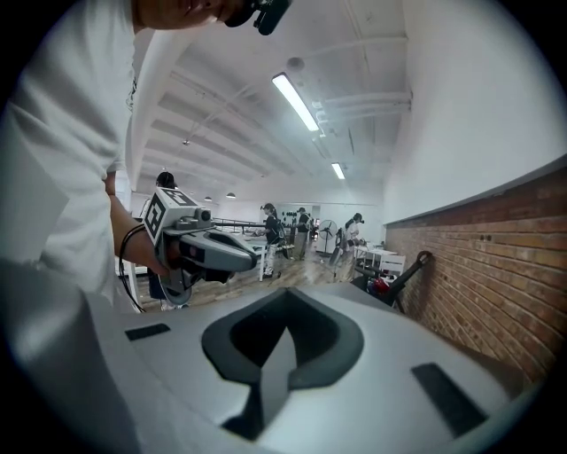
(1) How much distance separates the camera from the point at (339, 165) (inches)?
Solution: About 133.3 in.
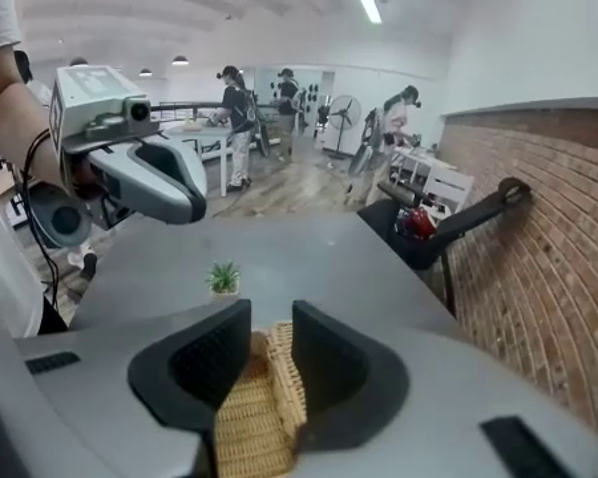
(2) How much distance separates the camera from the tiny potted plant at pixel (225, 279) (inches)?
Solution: About 13.9 in.
